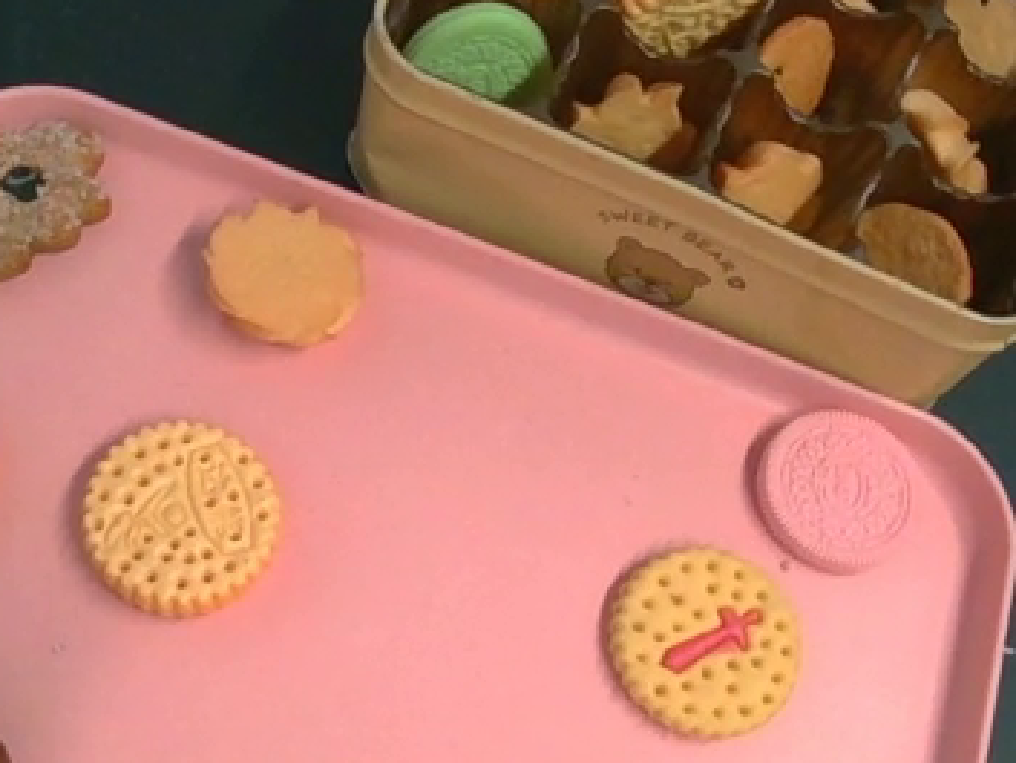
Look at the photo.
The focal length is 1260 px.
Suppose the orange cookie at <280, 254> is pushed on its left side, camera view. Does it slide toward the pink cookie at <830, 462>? Yes
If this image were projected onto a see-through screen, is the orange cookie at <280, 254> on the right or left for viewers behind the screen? Right
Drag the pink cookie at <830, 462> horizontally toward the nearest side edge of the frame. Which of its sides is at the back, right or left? Left
